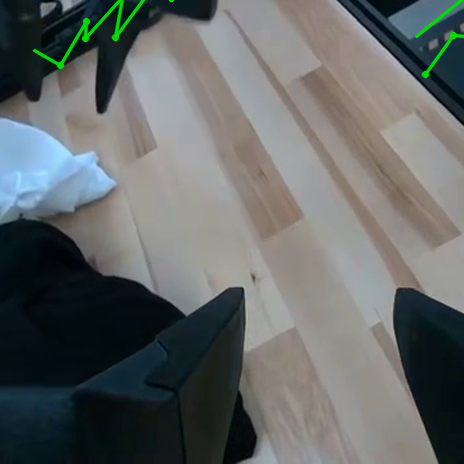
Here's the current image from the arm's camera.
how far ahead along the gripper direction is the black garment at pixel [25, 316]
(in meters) 0.122
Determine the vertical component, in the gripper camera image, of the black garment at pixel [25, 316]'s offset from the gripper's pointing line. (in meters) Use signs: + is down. +0.075
